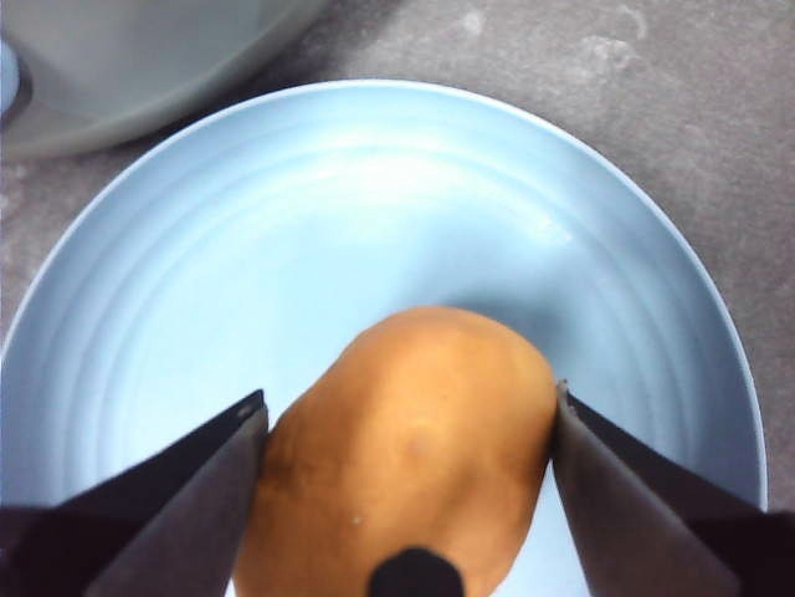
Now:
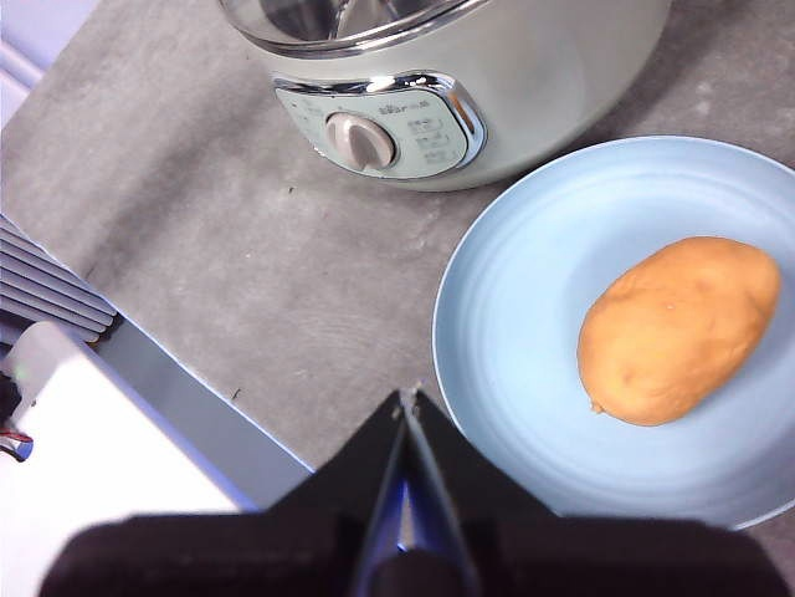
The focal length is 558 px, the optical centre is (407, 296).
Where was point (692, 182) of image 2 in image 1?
[456, 167]
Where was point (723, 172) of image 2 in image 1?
[504, 155]
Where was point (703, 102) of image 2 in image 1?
[474, 12]
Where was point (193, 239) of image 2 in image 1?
out of view
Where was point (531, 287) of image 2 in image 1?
[192, 360]
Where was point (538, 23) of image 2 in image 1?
out of view
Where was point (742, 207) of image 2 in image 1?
[531, 217]
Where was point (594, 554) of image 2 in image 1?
on the gripper
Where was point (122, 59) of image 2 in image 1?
out of view
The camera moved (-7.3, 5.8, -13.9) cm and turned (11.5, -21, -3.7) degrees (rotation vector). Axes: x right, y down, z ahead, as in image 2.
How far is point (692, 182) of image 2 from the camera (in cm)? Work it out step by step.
In image 1: (456, 167)
Lens distortion: small
Without the rotation = (456, 167) rotated by (-11.5, 21, 3.7) degrees = (681, 286)
Parallax in y = 286 - 182 = 104 px
Pixels from centre = 286 - 296 = -10 px
Depth = (focal length · move down - pixels from centre · move ahead) / parallax = (558 · 5.8 - (-10) · (-13.9)) / 104 = (3236.4 - 139) / 104 = 3097.4 / 104 = 29.8 cm
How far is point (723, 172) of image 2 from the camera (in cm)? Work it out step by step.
In image 1: (504, 155)
Lens distortion: small
Without the rotation = (504, 155) rotated by (-11.5, 21, 3.7) degrees = (740, 274)
Parallax in y = 274 - 172 = 102 px
Pixels from centre = 274 - 296 = -22 px
Depth = (focal length · move down - pixels from centre · move ahead) / parallax = (558 · 5.8 - (-22) · (-13.9)) / 102 = (3236.4 - 305.8) / 102 = 2930.6 / 102 = 28.7 cm
